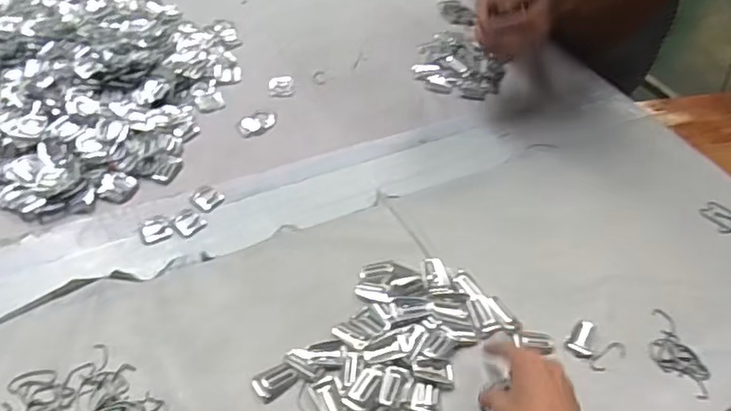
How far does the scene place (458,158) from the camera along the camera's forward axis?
78.8cm

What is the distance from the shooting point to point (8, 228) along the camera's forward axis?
2.084 ft

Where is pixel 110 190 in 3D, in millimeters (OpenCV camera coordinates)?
(-298, -18, 682)

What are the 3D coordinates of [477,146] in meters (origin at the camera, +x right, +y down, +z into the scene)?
(0.154, -0.081, 0.807)

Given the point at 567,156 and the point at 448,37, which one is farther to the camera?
the point at 448,37

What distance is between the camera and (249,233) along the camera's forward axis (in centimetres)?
66.2

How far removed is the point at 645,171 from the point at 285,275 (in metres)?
0.51

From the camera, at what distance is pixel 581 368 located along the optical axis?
58.4 cm

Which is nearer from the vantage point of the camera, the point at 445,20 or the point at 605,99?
the point at 605,99

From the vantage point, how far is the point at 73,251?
620 millimetres

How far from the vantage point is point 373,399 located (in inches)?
20.91

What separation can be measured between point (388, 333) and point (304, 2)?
663 millimetres

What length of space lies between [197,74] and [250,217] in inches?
10.78

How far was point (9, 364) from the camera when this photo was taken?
0.53m

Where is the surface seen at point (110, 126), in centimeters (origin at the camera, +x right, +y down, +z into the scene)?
(-31.3, -9.7, 71.6)

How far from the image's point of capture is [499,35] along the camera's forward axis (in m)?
0.76

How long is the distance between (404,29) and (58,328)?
2.252 ft

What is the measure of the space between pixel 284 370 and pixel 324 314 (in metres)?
0.07

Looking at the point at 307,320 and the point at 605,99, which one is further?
the point at 605,99

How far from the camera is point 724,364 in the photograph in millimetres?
596

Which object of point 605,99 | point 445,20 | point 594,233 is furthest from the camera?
point 445,20

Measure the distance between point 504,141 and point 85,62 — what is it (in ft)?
1.87

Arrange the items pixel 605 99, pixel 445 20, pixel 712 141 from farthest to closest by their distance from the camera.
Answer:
1. pixel 712 141
2. pixel 445 20
3. pixel 605 99
